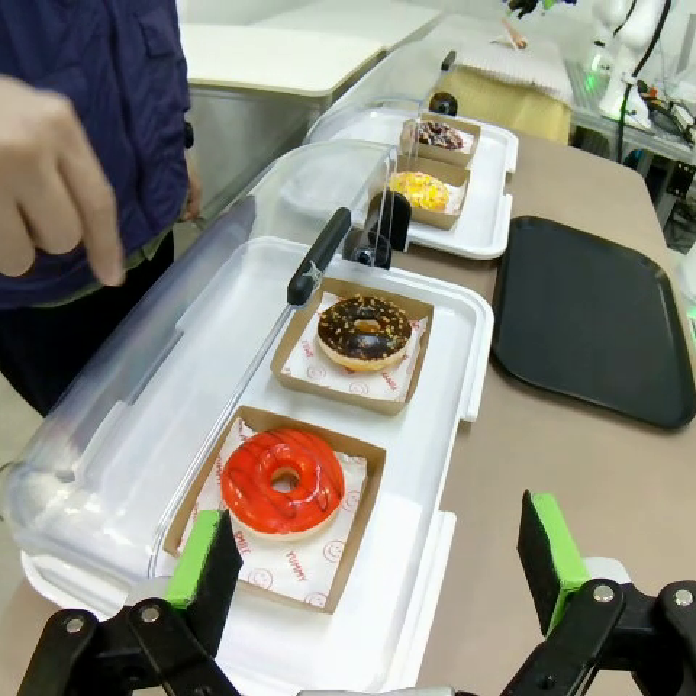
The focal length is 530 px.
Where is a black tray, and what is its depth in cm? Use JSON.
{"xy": [589, 332], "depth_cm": 58.8}
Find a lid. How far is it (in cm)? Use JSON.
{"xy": [99, 482], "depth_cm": 40.8}
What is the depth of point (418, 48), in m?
0.824
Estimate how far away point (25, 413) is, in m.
1.408
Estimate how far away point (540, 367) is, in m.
0.541
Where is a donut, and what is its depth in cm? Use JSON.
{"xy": [273, 456], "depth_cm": 39.8}
